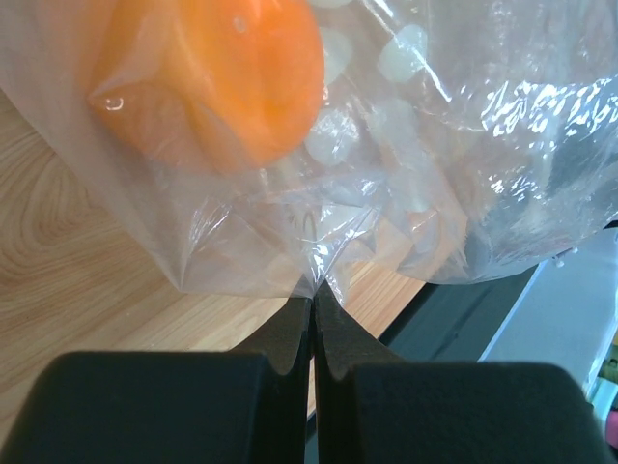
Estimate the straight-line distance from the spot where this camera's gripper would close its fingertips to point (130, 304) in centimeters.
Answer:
7.4

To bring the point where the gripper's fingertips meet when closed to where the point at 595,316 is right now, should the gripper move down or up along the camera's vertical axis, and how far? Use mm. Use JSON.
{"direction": "down", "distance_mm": 126}

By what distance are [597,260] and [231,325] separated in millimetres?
669

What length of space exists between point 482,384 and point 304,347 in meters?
0.053

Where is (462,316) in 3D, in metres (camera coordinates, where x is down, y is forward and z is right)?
(0.072, 0.331, 0.129)

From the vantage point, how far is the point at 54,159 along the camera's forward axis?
12.8cm

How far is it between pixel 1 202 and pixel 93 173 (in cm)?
2.8

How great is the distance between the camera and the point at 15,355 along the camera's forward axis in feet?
0.422

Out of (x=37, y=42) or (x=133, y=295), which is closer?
(x=37, y=42)

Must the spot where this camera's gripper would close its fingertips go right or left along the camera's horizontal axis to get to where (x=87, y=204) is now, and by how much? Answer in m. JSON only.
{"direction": "left", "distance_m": 0.082}

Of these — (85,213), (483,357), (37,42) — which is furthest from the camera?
(483,357)

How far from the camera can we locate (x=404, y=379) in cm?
3.2

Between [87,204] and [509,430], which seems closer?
[509,430]

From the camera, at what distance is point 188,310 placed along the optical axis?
168 mm

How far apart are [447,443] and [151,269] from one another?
0.486ft

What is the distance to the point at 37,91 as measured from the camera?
0.121 meters

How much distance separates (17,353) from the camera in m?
0.129

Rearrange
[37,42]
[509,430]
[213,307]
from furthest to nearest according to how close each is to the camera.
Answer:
[213,307] > [37,42] > [509,430]

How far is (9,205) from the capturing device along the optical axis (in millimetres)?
122

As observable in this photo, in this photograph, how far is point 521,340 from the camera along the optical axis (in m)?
0.436

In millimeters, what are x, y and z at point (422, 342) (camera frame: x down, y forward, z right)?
(85, 295, 84)

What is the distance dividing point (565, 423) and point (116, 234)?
0.494ft

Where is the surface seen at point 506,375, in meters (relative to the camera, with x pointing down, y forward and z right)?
(0.012, 0.032, 0.016)

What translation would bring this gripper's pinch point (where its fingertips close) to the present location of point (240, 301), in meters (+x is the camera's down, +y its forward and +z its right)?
(0.012, 0.036, -0.035)

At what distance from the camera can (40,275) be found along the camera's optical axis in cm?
13.0

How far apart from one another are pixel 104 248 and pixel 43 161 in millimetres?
36
